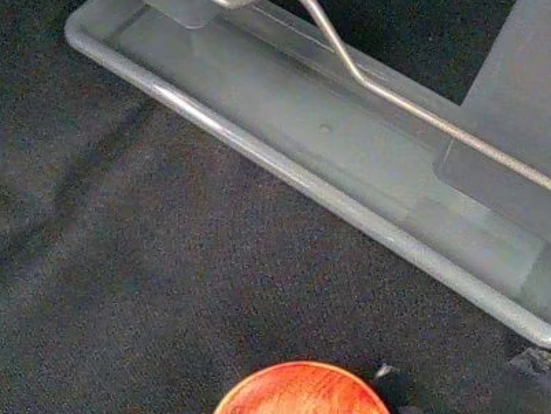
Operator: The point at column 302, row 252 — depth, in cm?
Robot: about 21.0 cm
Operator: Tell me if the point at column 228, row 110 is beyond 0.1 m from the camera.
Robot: yes
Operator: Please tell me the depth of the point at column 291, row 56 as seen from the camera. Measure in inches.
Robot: about 9.3 in
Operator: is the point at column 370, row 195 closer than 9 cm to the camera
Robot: no
